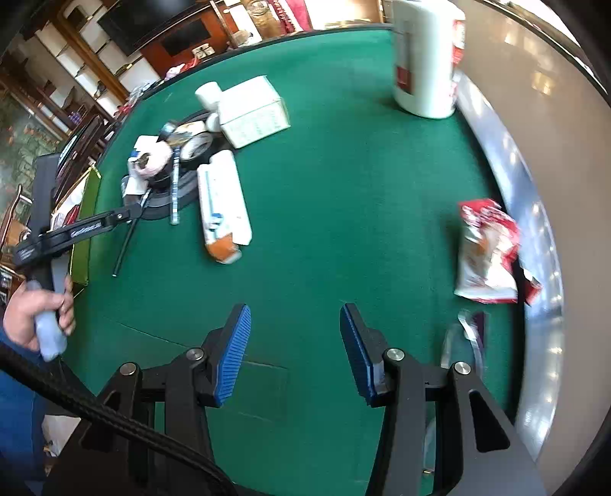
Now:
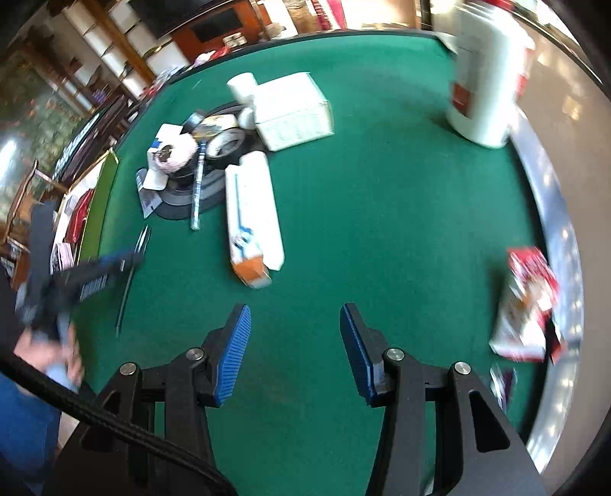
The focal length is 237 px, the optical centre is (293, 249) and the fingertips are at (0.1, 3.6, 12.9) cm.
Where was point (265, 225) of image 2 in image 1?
[234, 209]
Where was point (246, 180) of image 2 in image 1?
[215, 175]
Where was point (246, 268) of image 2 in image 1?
[218, 248]
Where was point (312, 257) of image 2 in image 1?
[277, 232]
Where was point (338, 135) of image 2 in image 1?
[295, 127]
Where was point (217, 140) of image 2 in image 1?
[189, 145]
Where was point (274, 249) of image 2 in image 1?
[243, 228]
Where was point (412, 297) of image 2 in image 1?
[371, 258]
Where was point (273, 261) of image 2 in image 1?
[243, 239]
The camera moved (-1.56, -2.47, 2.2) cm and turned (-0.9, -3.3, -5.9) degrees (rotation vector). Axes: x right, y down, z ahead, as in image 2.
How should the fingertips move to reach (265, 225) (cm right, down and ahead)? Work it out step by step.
Match in image 1: (234, 209)
Lens distortion: small
Corrected for the turn = (234, 209) rotated by (0.9, 3.3, 5.9) degrees = (253, 201)
Disparity in y = 201 - 225 = -24 px
Pixels from centre = 201 - 249 = -48 px
Depth = (focal length * move down - pixels from centre * move ahead) / disparity = (237 * (-2.47) - (-48) * 2.2) / (-24) = (-585.39 - (-105.6)) / (-24) = -479.79 / (-24) = 20.0 cm
Right of the camera = (x - centre x) * depth / focal length = (265 - 293) * 20.0 / 237 = -2.4 cm
Down from the camera = (y - centre y) * depth / focal length = (225 - 249) * 20.0 / 237 = -2.0 cm
From the fingertips = (right, down, depth) - fingertips = (-2.4, -2.0, 20.0) - (0.1, 3.6, 12.9) = (-2.5, -5.6, 7.1) cm
Between the fingers? no
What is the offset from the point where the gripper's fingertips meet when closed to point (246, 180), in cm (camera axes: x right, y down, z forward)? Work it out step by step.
Match in image 1: (215, 175)
Lens distortion: too large to triangulate
Estimated depth ≈ 22.2 cm
Right of the camera ≈ -4.6 cm
Down from the camera ≈ -6.8 cm
From the fingertips = (right, down, depth) - fingertips = (-4.6, -6.8, 22.2) - (0.1, 3.6, 12.9) = (-4.7, -10.4, 9.3) cm
Between the fingers? no
